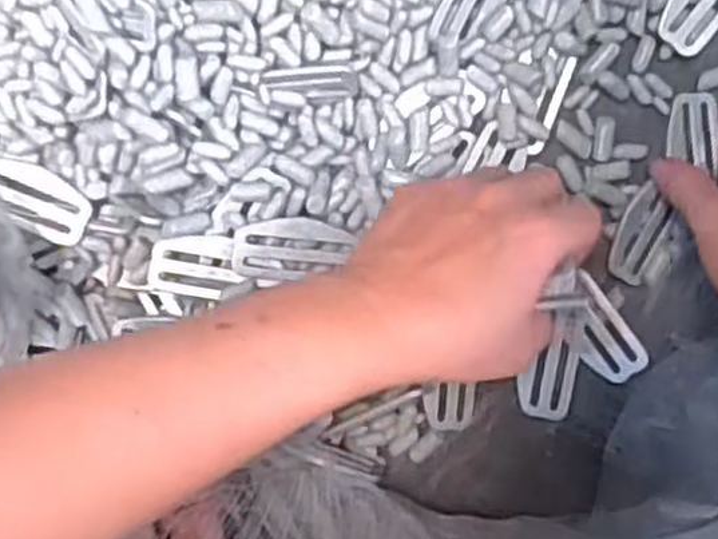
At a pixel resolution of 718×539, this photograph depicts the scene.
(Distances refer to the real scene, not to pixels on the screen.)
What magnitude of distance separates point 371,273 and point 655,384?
17.3 cm

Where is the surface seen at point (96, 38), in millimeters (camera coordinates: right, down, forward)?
(-111, -99, 405)

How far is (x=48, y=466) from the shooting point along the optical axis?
28.6 centimetres

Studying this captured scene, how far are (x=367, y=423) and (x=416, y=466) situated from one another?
0.04 meters

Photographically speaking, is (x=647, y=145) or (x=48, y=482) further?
(x=647, y=145)

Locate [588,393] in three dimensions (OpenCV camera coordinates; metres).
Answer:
(0.115, 0.062, 0.463)

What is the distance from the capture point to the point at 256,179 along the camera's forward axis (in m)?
0.43

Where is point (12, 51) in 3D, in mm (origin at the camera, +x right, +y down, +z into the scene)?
(-149, -95, 415)

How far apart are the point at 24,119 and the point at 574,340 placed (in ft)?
0.91

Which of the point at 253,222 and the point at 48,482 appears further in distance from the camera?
the point at 253,222

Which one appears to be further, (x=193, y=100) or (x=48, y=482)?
(x=193, y=100)

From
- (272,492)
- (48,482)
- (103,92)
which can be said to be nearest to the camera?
(48,482)

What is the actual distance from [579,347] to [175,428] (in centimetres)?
22.4

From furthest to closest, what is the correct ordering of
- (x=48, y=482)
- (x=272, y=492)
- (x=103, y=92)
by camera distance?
(x=272, y=492), (x=103, y=92), (x=48, y=482)

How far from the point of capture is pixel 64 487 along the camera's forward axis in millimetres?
291

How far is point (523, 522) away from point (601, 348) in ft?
0.30

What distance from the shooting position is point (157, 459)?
12.19 inches

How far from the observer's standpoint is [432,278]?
0.36m

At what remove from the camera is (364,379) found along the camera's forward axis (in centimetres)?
34.3

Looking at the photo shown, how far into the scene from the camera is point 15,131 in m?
0.44

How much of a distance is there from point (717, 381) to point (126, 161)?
0.29 m

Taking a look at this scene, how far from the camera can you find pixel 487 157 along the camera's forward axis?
0.45 meters

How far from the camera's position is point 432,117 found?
450 mm
